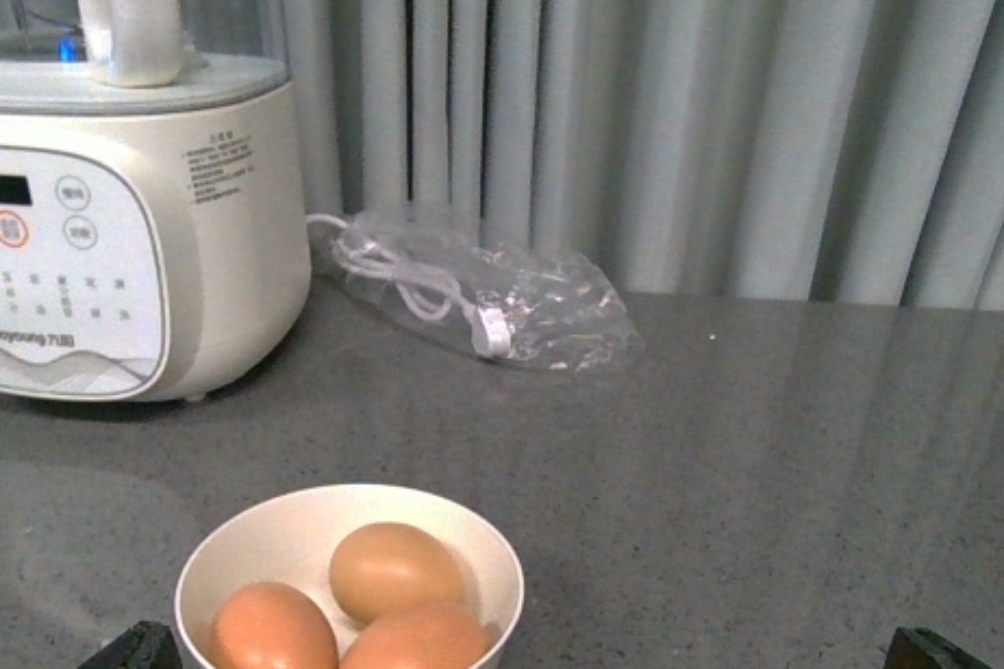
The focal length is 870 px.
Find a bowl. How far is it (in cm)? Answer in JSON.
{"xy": [285, 537], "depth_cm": 34.4}
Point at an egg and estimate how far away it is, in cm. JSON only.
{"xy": [272, 641], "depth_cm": 28.3}
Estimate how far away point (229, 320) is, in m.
0.479
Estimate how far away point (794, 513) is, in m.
0.429
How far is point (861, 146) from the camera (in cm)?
66.1
